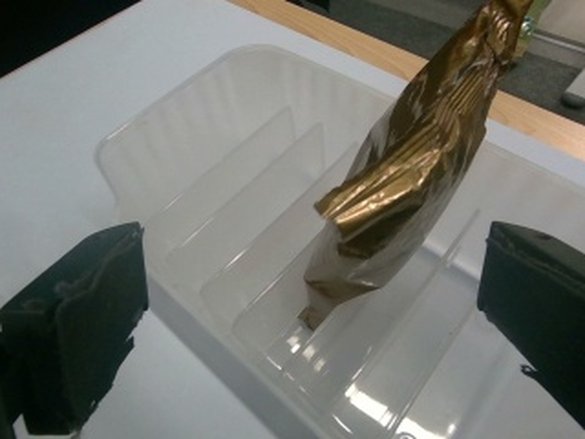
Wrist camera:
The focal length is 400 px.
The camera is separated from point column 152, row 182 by 24.0cm.
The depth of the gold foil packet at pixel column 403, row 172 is 9.0cm.
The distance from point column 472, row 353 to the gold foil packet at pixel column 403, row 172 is 18.3cm.
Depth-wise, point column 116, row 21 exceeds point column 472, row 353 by 20.9cm.
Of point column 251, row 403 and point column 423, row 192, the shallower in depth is point column 423, row 192.
